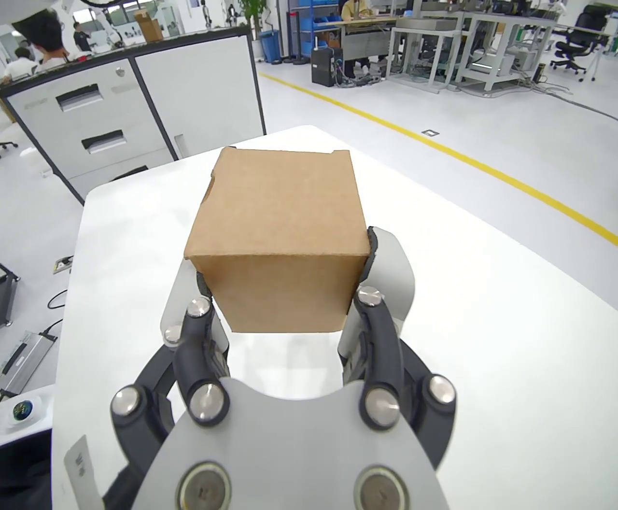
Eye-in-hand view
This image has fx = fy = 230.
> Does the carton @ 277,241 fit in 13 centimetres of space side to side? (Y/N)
Y.
